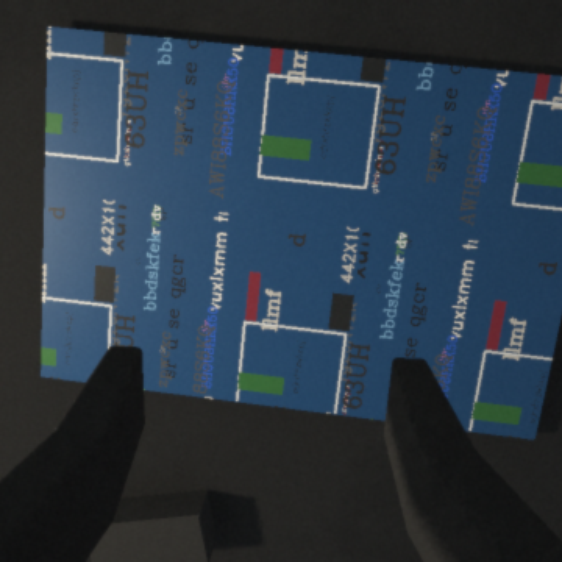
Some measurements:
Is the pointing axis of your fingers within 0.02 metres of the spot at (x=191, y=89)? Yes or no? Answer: No.
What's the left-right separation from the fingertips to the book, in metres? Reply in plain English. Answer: The off-center distance of the book from the gripper centerline is 0.017 metres to the right.
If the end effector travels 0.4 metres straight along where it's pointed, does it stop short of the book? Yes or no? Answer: No.
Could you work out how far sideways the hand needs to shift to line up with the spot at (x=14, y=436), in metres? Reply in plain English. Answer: The side-to-side move that centers the gripper on the spot at (x=14, y=436) is 0.139 metres to the left.
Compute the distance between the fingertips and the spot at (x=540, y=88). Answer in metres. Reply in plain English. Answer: The distance separating the spot at (x=540, y=88) from the fingertips is 0.237 metres.
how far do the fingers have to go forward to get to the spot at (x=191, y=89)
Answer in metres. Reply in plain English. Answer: Along the tool axis, the spot at (x=191, y=89) sits beyond the tool tip by 0.215 metres.
